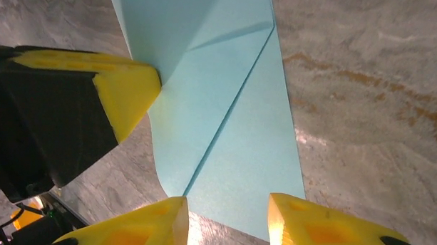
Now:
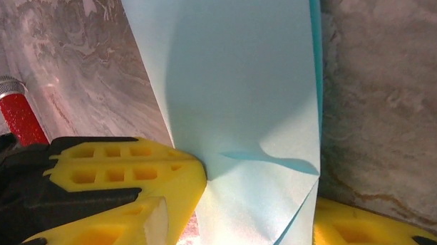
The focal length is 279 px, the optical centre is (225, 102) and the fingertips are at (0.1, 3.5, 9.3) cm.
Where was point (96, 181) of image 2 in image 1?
[57, 66]
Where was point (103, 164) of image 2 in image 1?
[64, 60]
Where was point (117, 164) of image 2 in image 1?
[78, 61]
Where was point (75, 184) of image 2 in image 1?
[37, 65]
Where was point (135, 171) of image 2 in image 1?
[93, 66]
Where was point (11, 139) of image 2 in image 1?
out of view
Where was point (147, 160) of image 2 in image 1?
[105, 62]
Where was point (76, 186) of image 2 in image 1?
[39, 66]
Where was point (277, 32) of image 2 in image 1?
out of view
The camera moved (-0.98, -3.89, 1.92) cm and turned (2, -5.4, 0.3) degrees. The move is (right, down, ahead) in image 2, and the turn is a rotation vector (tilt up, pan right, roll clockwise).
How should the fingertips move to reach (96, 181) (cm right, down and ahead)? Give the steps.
Same point in image 1: (57, 66)
Lens distortion: small
Corrected for the turn = (57, 66) rotated by (-2, 5.4, -0.3) degrees = (91, 78)
Parallax in y = 78 - 181 = -103 px
Pixels from centre = 78 - 102 = -24 px
Depth = (focal length × move down - pixels from centre × move ahead) / parallax = (279 × (-3.89) - (-24) × 1.92) / (-103) = (-1085.31 - (-46.08)) / (-103) = -1039.23 / (-103) = 10.1 cm
Right of the camera = (x - centre x) × depth / focal length = (96 - 225) × 10.1 / 279 = -4.7 cm
Down from the camera = (y - centre y) × depth / focal length = (181 - 102) × 10.1 / 279 = 2.9 cm
Offset = (right, down, depth) - fingertips = (-4.7, 2.9, 10.1) - (0.1, 3.5, 9.3) = (-4.8, -0.6, 0.8) cm
Would closing now pinch that exact spot? maybe
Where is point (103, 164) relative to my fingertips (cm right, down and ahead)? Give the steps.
Same point in image 1: (64, 60)
Lens distortion: small
Corrected for the turn = (64, 60) rotated by (-2, 5.4, -0.3) degrees = (98, 72)
Parallax in y = 72 - 164 = -92 px
Pixels from centre = 72 - 102 = -30 px
Depth = (focal length × move down - pixels from centre × move ahead) / parallax = (279 × (-3.89) - (-30) × 1.92) / (-92) = (-1085.31 - (-57.6)) / (-92) = -1027.71 / (-92) = 11.2 cm
Right of the camera = (x - centre x) × depth / focal length = (103 - 225) × 11.2 / 279 = -4.9 cm
Down from the camera = (y - centre y) × depth / focal length = (164 - 102) × 11.2 / 279 = 2.5 cm
Offset = (right, down, depth) - fingertips = (-4.9, 2.5, 11.2) - (0.1, 3.5, 9.3) = (-5.0, -1.0, 1.9) cm
Would closing now pinch that exact spot? no
